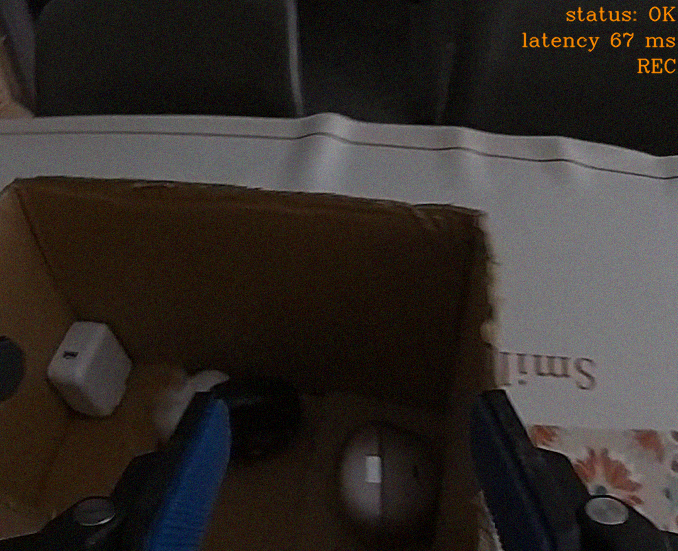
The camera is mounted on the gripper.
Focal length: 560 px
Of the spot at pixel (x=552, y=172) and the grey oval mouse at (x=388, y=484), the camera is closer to the grey oval mouse at (x=388, y=484).
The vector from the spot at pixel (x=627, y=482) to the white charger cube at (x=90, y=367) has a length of 0.318 metres.
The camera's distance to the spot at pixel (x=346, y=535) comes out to 0.264 metres.
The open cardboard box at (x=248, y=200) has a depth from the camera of 0.227 metres.
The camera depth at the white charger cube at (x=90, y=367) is 0.293 metres.
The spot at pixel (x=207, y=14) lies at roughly 0.546 metres from the camera.
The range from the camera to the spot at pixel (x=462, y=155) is 0.486 metres.
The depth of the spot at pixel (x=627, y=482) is 0.278 metres.
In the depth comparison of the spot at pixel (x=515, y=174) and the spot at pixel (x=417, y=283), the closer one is the spot at pixel (x=417, y=283).
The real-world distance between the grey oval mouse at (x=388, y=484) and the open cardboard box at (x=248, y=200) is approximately 0.149 metres.
